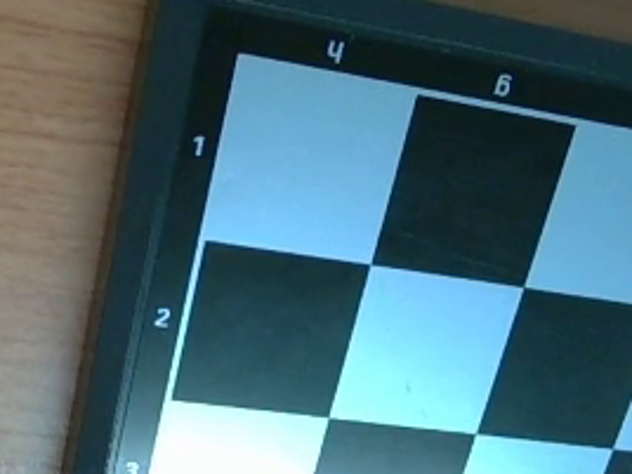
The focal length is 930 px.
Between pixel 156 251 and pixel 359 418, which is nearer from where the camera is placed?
pixel 156 251

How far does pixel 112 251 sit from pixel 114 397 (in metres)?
0.028

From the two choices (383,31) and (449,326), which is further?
(449,326)

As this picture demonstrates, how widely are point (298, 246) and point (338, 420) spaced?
37 mm

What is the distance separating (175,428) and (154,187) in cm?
4.7

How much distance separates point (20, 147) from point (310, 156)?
0.173ft

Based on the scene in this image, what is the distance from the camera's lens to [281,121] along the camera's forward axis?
0.526ft

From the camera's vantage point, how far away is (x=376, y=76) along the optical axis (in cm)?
16.3

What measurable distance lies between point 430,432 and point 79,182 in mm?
85

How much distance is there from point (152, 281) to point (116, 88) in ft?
0.118

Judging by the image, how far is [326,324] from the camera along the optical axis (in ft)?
0.572

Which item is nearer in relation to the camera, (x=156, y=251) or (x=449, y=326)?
(x=156, y=251)

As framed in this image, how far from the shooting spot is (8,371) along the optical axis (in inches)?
6.89

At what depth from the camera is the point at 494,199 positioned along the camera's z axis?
0.177m

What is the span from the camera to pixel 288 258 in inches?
6.62

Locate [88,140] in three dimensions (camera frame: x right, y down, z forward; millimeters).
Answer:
(-42, -18, 167)

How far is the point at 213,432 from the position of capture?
6.85 inches

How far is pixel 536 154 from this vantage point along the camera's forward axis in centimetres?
17.7

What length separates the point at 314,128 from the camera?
163 mm

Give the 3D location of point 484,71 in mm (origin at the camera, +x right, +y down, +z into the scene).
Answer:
(29, -29, 169)

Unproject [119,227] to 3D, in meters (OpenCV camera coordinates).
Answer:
(-0.035, -0.002, 0.160)
